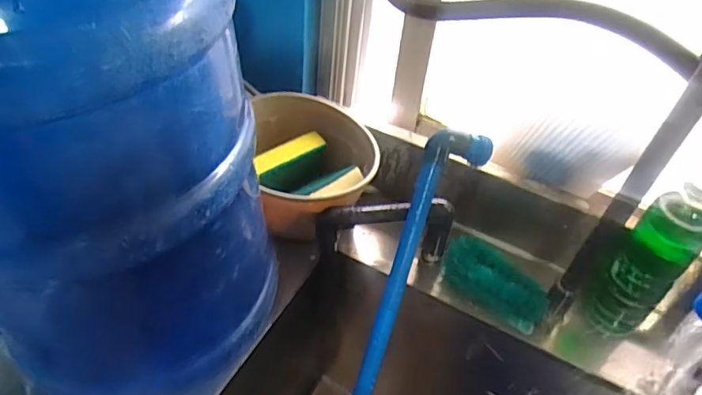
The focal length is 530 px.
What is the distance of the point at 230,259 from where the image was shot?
1.399 ft

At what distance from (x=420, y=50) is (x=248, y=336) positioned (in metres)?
0.43

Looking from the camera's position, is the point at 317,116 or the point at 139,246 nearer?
the point at 139,246

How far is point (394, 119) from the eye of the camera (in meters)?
0.79

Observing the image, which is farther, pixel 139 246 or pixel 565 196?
pixel 565 196

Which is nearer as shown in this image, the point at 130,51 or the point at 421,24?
the point at 130,51

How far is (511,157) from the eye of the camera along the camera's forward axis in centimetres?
62.4

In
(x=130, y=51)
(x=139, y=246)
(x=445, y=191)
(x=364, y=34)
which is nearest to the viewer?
(x=130, y=51)

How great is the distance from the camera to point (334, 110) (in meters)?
0.66

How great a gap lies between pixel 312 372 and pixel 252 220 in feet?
1.48

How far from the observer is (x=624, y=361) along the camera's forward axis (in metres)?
0.58

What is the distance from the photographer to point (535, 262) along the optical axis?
2.078 ft

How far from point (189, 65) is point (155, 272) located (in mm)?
151

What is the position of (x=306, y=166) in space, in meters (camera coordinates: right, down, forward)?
(-0.055, -0.038, 0.653)

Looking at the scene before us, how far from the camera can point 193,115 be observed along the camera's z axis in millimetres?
334

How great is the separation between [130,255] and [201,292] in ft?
0.31

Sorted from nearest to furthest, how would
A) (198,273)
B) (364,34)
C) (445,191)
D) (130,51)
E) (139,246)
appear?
(130,51)
(139,246)
(198,273)
(445,191)
(364,34)

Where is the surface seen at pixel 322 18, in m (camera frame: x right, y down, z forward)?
(-0.034, -0.220, 0.654)

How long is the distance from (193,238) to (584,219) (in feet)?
1.37

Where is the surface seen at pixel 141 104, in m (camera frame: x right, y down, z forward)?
(-0.117, -0.052, 0.299)

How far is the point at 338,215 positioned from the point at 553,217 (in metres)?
0.25

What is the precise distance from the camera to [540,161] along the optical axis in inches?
23.32

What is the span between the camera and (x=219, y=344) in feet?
1.58
